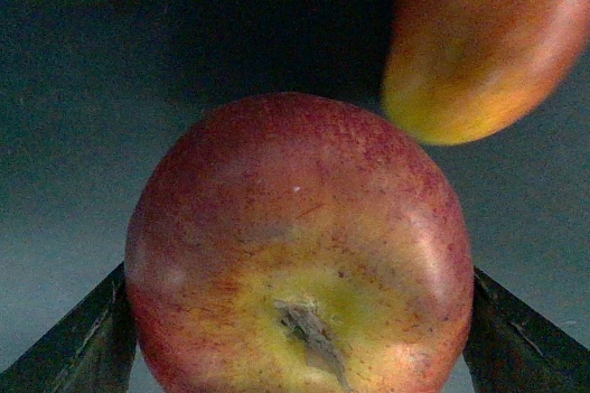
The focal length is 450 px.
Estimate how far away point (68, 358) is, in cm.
6.8
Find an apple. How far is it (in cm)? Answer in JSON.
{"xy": [299, 264], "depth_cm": 7.1}
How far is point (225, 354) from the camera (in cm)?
7.6
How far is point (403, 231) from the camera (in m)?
0.072
